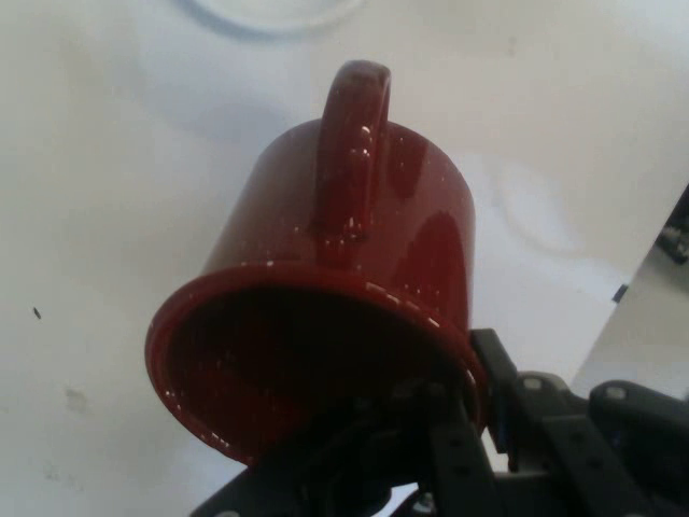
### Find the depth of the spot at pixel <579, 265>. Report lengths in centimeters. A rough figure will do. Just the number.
40

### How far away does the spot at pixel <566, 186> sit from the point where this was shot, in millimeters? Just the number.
387

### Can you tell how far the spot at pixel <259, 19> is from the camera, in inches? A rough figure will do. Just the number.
15

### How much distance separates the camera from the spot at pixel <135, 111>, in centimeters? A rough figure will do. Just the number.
40

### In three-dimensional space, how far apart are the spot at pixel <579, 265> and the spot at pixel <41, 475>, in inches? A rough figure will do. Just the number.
16

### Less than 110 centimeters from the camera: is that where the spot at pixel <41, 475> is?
yes

